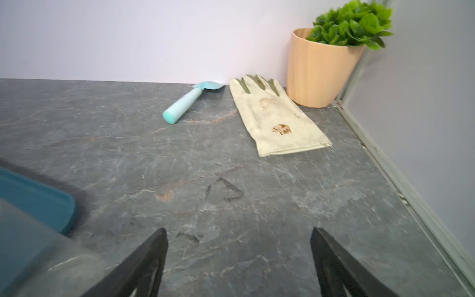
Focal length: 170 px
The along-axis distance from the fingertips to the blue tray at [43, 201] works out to 8.5 centimetres.
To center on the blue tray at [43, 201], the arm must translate left.
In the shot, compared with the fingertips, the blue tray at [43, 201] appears higher.
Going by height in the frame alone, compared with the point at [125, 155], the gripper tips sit lower.
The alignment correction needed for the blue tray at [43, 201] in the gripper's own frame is 23.5 centimetres to the left and 5.8 centimetres down.
